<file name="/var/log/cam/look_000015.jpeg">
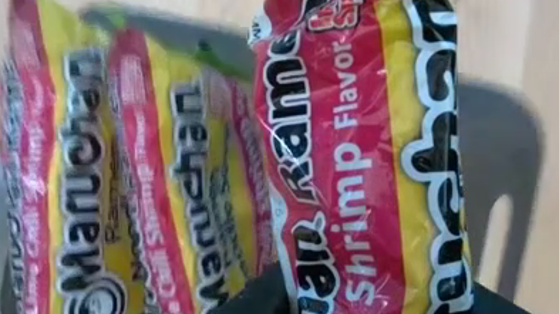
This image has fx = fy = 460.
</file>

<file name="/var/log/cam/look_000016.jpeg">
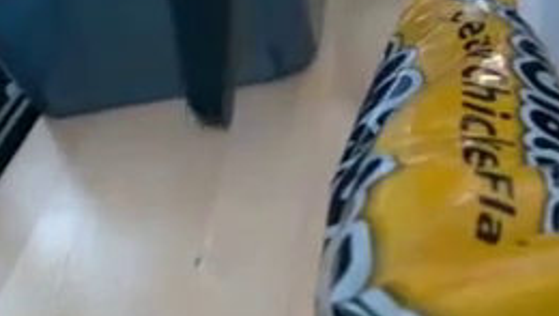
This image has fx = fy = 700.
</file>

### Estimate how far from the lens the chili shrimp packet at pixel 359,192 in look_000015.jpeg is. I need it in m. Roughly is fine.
0.07

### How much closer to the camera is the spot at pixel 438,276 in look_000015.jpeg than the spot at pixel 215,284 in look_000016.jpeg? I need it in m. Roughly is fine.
0.22

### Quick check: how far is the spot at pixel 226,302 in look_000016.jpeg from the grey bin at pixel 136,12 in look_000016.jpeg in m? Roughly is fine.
0.18

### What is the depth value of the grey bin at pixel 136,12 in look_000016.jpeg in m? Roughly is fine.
0.39

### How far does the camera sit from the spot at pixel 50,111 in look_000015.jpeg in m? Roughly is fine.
0.15

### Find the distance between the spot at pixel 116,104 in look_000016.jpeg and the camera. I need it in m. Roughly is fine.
0.43

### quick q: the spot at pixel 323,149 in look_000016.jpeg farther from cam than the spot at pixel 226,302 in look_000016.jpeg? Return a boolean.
true

